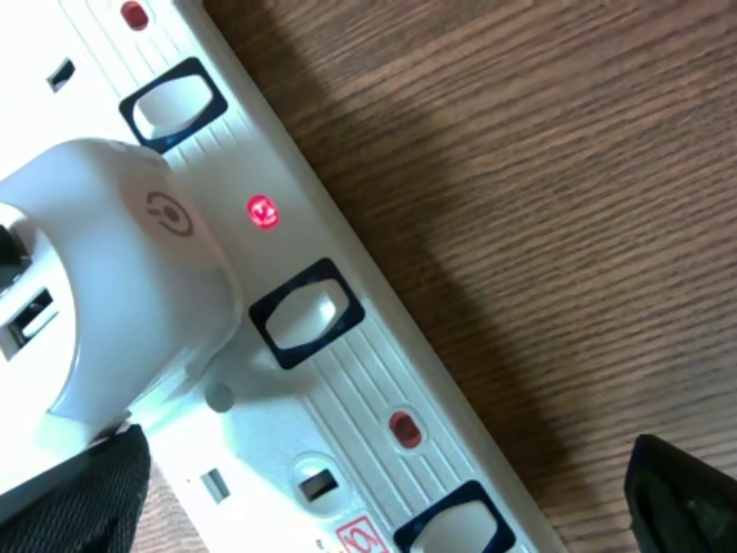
If I'm looking through this camera, how far away is the white plug seen at <102, 292>?
3.1 inches

Distance of the white plug seen at <102, 292> relative to the surface at <639, 346>?
4.0 inches

What's the range from the camera to the red light seen at <263, 214>?
4.2 inches

